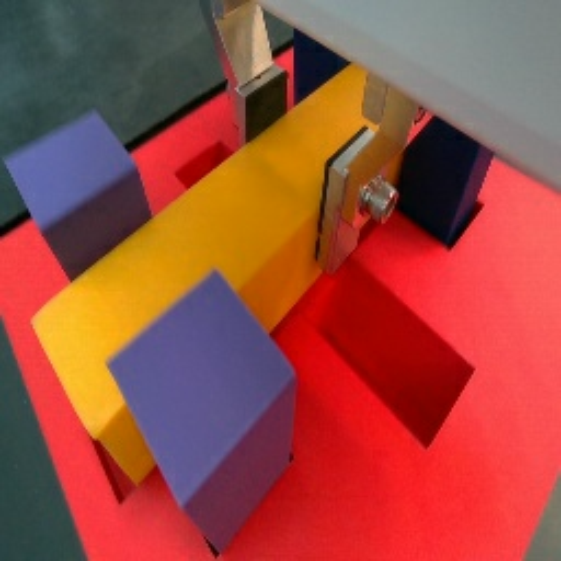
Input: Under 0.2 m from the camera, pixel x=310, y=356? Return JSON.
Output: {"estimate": true}
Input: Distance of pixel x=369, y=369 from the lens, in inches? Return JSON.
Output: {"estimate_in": 7.2}
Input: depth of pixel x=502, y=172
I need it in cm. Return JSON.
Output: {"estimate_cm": 18.3}
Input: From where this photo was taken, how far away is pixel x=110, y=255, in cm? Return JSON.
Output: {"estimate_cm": 11.1}
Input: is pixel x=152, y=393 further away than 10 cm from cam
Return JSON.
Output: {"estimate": false}
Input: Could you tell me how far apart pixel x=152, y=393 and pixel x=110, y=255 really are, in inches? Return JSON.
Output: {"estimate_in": 2.2}
